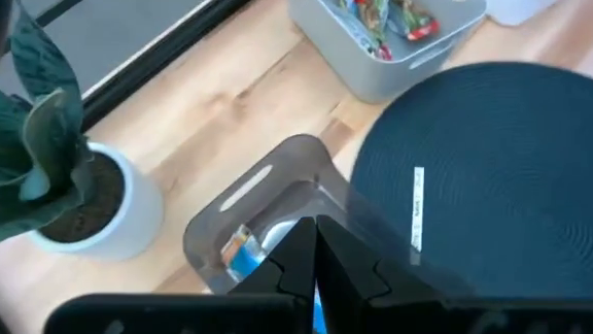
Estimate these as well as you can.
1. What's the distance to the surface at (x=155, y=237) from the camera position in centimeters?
32.5 cm.
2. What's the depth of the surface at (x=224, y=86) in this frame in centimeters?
39.0 cm.
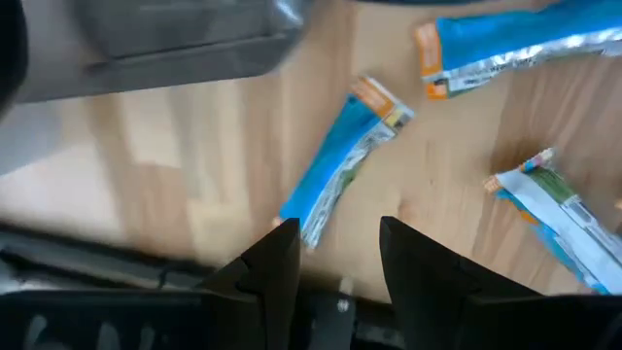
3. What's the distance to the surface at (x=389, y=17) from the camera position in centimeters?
17.6 cm.
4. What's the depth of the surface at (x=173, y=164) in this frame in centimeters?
26.6 cm.
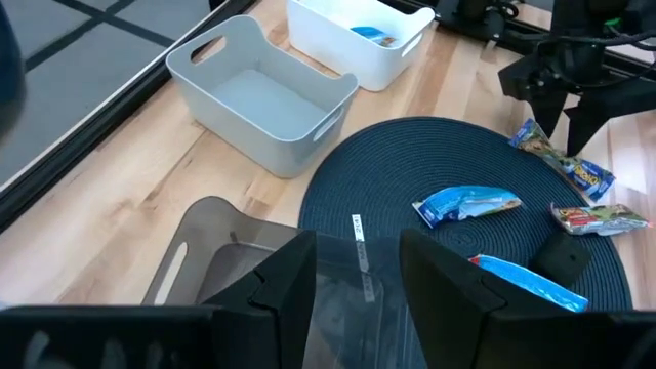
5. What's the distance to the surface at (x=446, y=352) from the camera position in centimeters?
7.4 cm.
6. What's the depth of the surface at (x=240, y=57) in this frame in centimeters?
46.9 cm.
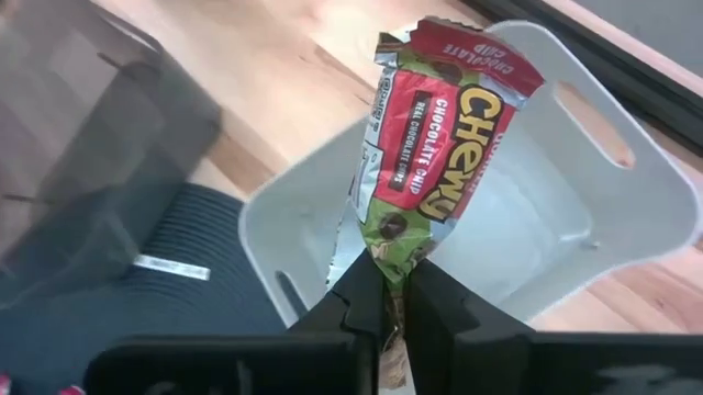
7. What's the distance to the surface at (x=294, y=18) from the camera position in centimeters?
30.0 cm.
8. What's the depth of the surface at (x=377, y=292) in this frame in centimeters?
7.4 cm.
